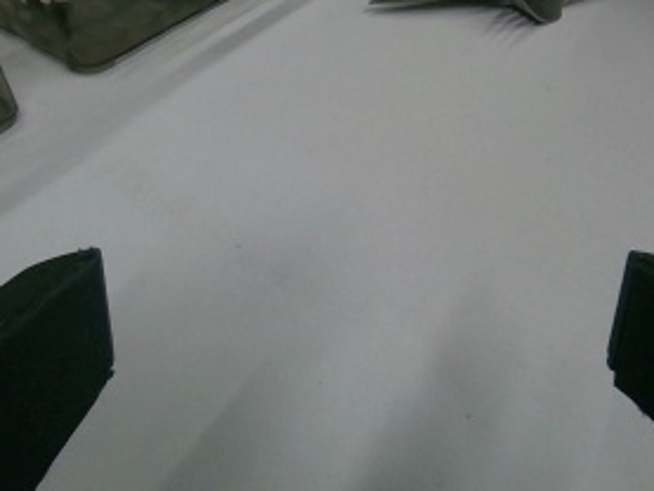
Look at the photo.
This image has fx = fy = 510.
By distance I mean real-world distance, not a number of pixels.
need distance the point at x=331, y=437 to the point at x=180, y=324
approximately 0.051 m
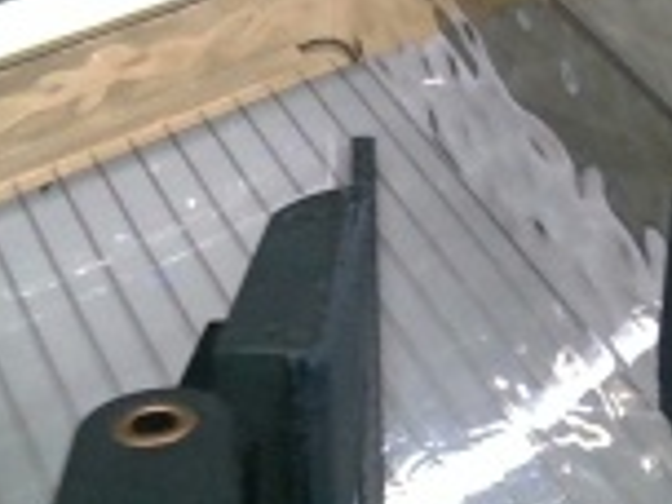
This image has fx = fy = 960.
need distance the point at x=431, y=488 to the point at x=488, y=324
approximately 0.042 m
